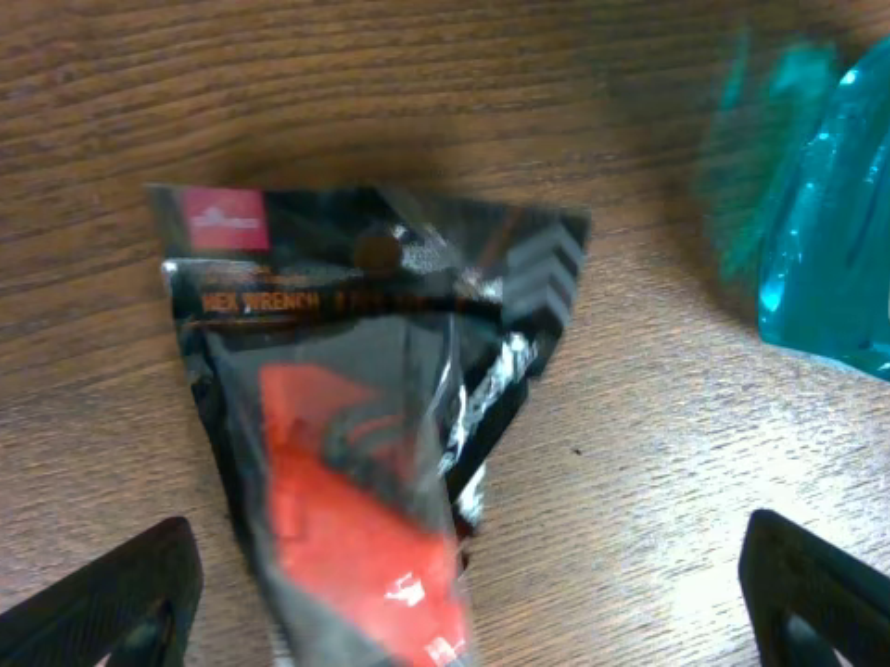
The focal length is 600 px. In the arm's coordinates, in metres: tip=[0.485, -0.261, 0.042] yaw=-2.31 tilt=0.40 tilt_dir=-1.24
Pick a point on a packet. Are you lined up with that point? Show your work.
Packet: pixel (371, 299)
Going straight down, the gripper lands at: (429, 453)
Error right in the picture ~ -0.014 m
Error up in the picture ~ 0.037 m
Picture right, in the arm's axes = (cos(yaw), sin(yaw)) = (cos(-2.31), sin(-2.31)) = (-0.674, -0.739)
Picture up, in the arm's axes = (-sin(yaw), cos(yaw)) = (0.739, -0.674)
Move = error right * picture right + error up * picture up = -0.014 * (-0.674, -0.739) + 0.037 * (0.739, -0.674) = (0.037, -0.015) m
Goal = tip + move = (0.485, -0.261) + (0.037, -0.015) = (0.522, -0.276) m
Length of the move = sqrt(0.037**2 + (-0.015)**2) = 0.040 m
Lined up (within 0.02 m)? 0.040 >= 0.02, so no
